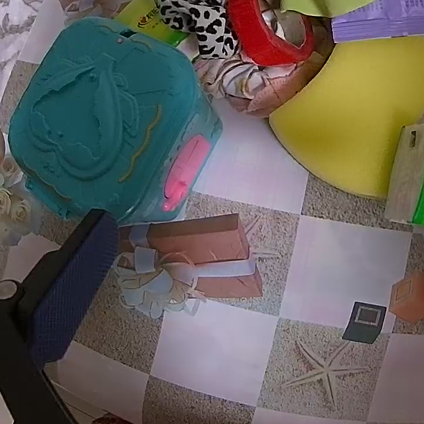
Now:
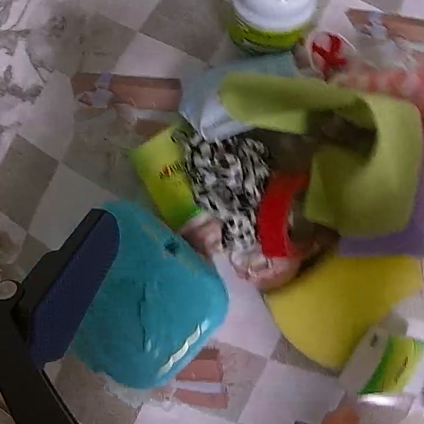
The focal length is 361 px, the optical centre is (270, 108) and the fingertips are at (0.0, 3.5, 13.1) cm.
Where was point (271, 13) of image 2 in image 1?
out of view
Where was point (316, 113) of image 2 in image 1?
out of view
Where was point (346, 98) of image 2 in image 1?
out of view
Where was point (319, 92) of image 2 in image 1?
out of view
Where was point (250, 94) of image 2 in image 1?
out of view
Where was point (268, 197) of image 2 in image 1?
out of view
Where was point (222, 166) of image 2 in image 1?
out of view
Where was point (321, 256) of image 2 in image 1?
[325, 63]
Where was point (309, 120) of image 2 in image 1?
out of view
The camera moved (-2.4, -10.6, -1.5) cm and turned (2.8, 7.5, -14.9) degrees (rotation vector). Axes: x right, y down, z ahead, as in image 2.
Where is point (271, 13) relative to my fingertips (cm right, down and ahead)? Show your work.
In image 1: out of view, so can't triangulate
Depth ≈ 21.6 cm
Right of the camera = (x - centre x) * depth / focal length = (271 - 270) * 21.6 / 361 = 0.1 cm
Down from the camera = (y - centre y) * depth / focal length = (13 - 108) * 21.6 / 361 = -5.7 cm
Offset = (right, down, depth) - fingertips = (0.1, -5.7, 21.6) - (0.0, 3.5, 13.1) = (0.1, -9.2, 8.5) cm
If I closed now, would that point be between the fingertips? no
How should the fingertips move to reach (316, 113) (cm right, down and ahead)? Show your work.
In image 1: out of view, so can't triangulate
Depth ≈ 19.9 cm
Right of the camera = (x - centre x) * depth / focal length = (316 - 270) * 19.9 / 361 = 2.5 cm
Down from the camera = (y - centre y) * depth / focal length = (113 - 108) * 19.9 / 361 = 0.3 cm
Offset = (right, down, depth) - fingertips = (2.5, 0.3, 19.9) - (0.0, 3.5, 13.1) = (2.5, -3.2, 6.8) cm
If I closed now, would that point be between the fingertips? no
